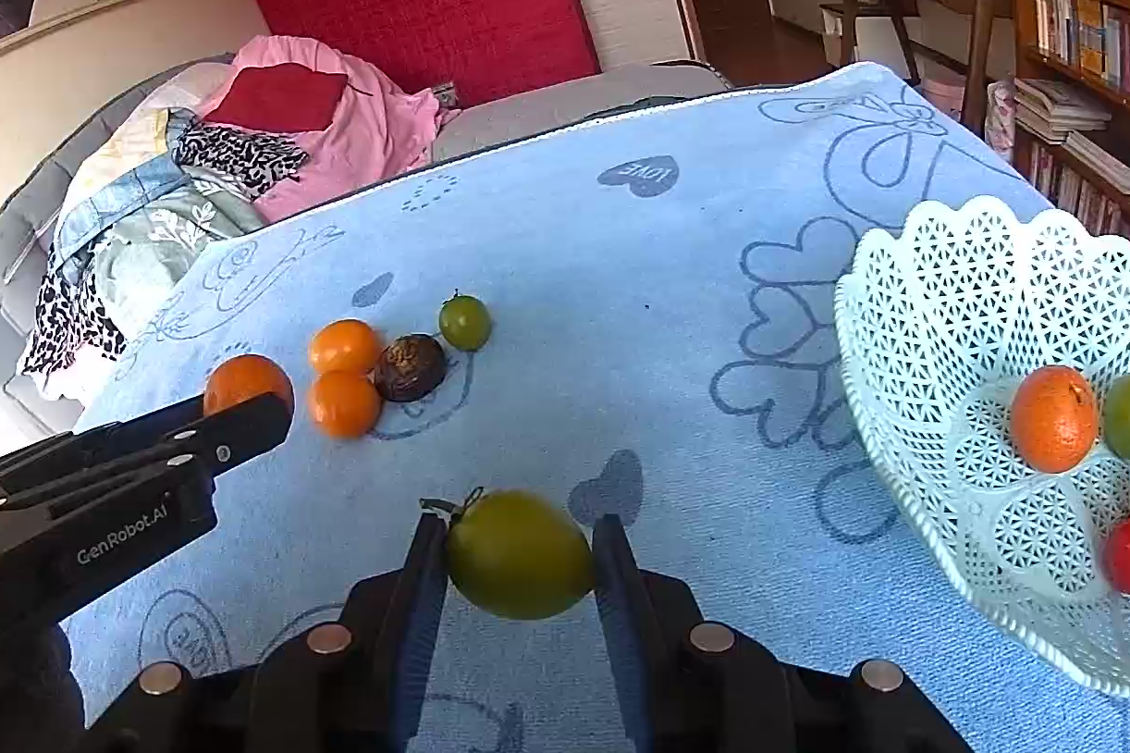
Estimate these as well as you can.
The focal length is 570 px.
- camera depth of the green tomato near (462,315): 31cm
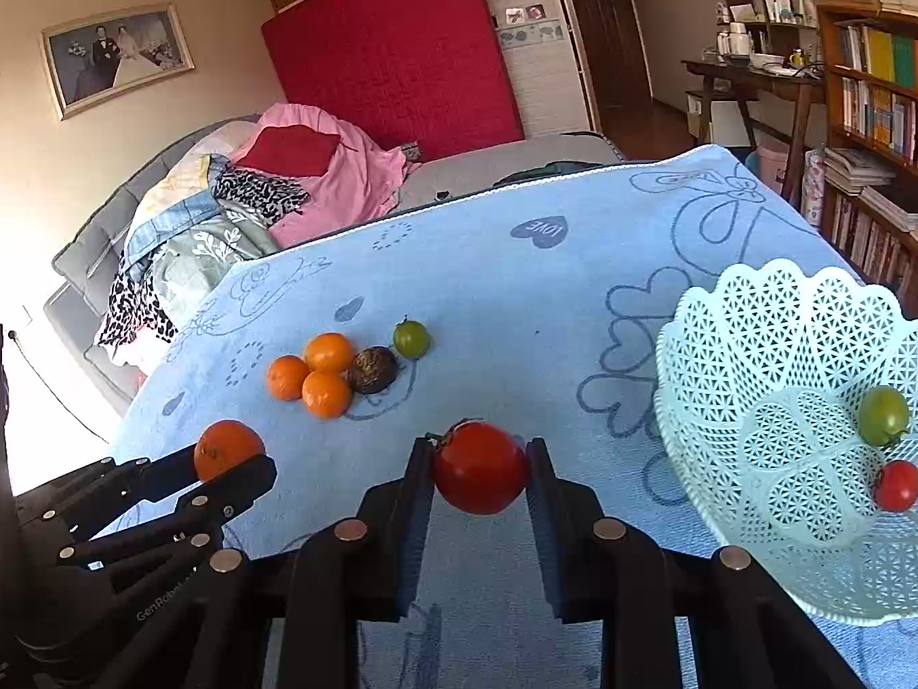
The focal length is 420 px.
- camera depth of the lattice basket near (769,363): 21cm
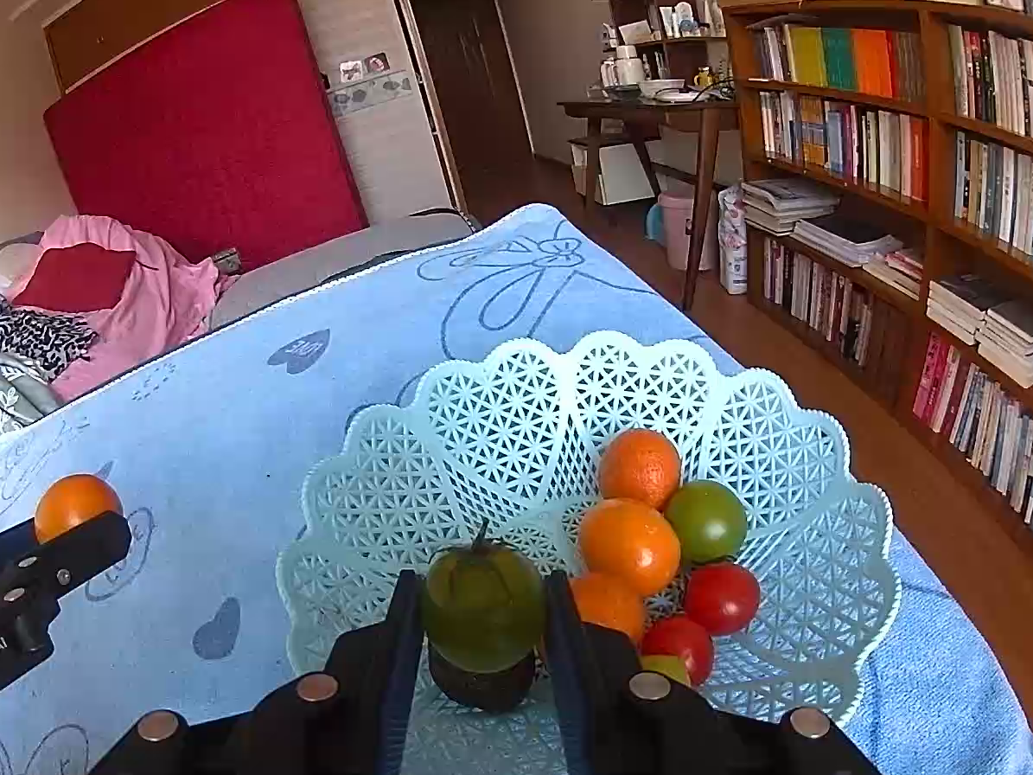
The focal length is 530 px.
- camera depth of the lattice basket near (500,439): 26cm
